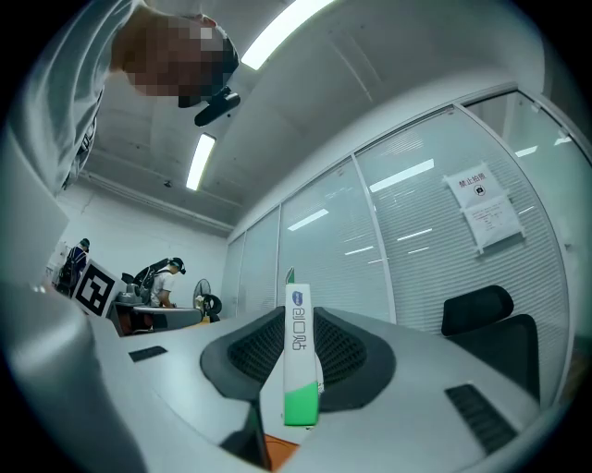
**Question:** What is the distance between the camera and pixel column 191, row 139?
**Answer:** 7.5 feet

**Question:** How far into the scene is pixel column 222, row 224, counting from the camera?
**Answer:** 11.5 feet

**Question:** Give the depth of pixel column 249, row 297 relative to the camera.
**Answer:** 6.8 feet

